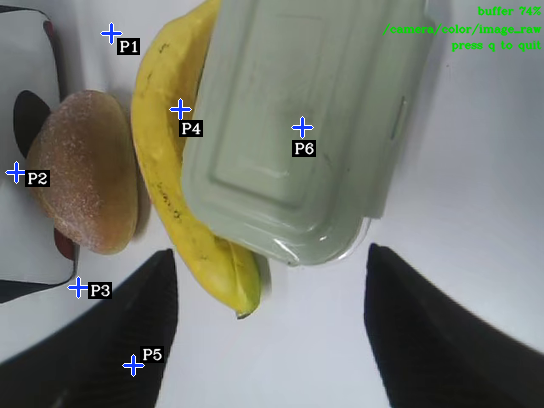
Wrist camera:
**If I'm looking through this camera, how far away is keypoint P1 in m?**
0.334

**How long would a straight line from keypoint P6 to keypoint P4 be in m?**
0.110

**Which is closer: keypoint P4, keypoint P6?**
keypoint P6

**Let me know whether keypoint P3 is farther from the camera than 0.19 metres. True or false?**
true

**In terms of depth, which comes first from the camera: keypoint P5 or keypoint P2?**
keypoint P5

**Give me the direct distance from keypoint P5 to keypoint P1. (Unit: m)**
0.311

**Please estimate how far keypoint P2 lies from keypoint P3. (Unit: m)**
0.108

